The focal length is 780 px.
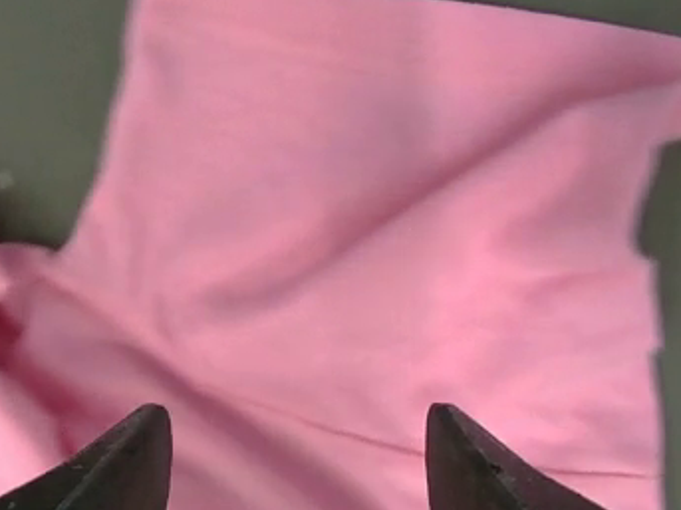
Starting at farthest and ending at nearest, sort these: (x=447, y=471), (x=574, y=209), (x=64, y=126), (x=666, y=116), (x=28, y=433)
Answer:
(x=64, y=126), (x=28, y=433), (x=574, y=209), (x=666, y=116), (x=447, y=471)

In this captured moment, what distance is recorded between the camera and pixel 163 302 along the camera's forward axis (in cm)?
25.5

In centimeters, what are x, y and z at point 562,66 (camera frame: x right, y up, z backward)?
(6.2, 5.2, -22.2)

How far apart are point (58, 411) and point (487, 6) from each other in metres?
0.185

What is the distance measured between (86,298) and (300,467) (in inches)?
3.64

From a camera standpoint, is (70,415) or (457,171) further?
(70,415)

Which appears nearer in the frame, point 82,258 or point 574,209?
point 574,209

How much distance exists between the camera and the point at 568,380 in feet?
0.783

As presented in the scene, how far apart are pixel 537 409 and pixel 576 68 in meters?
0.103

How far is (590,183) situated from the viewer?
0.204 meters

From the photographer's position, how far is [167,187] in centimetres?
24.8

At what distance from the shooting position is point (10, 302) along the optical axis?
0.848 feet

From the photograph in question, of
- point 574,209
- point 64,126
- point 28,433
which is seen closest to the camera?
point 574,209

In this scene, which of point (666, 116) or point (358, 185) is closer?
point (666, 116)

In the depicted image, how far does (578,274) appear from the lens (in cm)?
22.2

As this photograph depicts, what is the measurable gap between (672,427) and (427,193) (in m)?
0.106

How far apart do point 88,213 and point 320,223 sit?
7.8 centimetres

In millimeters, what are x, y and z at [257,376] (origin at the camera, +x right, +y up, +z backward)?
(-28, -40, -255)

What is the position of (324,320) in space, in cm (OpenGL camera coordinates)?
(-0.5, -2.1, -24.6)

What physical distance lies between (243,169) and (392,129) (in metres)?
0.047

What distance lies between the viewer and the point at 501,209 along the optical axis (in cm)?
22.2

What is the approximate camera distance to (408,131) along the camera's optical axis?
23.3cm

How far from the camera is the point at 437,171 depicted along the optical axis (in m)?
0.234
